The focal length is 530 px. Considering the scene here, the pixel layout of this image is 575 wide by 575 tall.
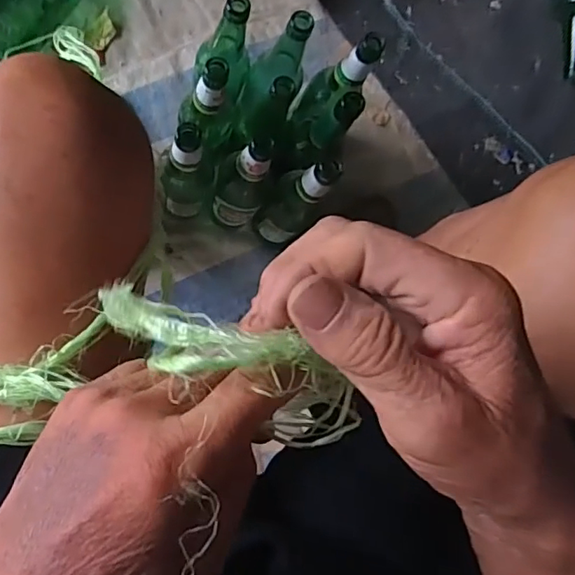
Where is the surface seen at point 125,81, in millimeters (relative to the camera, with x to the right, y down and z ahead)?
(-259, -321, 802)

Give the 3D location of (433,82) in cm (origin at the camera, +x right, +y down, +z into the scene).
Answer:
(23.6, -34.9, 96.1)

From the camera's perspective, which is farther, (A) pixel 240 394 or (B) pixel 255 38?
(B) pixel 255 38

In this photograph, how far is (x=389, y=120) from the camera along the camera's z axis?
92.1cm

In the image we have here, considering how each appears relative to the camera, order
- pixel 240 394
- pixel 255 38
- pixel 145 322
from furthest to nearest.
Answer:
pixel 255 38
pixel 145 322
pixel 240 394

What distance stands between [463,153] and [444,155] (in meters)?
0.033

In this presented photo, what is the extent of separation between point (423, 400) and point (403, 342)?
0.065 ft

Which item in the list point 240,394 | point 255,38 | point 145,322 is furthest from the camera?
point 255,38

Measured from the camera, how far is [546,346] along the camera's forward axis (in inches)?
13.90

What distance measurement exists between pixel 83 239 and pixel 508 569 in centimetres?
24.6

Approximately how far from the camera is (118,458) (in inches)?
6.94

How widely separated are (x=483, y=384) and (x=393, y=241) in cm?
5.9

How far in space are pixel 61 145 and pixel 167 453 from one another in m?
0.164

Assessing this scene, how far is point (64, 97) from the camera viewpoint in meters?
0.256

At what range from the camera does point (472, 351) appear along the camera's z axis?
0.199 m

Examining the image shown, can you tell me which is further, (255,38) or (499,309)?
(255,38)

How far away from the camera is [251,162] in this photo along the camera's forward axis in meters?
0.578

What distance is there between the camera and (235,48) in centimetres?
64.7

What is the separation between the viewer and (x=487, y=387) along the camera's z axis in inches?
7.76

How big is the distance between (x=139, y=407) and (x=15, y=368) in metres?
0.105

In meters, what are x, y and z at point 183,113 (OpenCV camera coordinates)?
(-0.134, -0.216, 0.648)

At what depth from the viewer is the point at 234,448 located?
0.634 ft

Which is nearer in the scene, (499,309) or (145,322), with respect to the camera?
(499,309)
